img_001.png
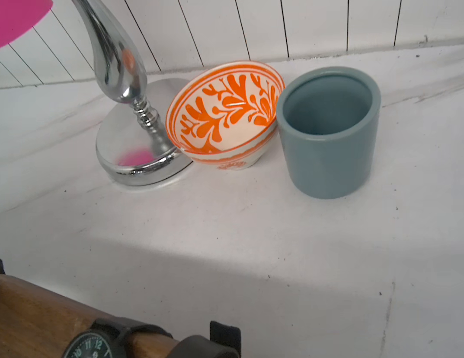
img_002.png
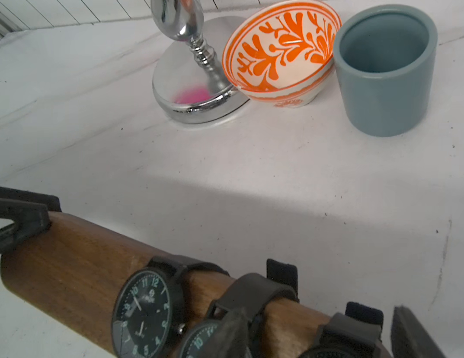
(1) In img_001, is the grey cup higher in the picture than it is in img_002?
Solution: no
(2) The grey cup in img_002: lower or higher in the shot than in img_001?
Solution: higher
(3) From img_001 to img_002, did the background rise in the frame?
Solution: yes
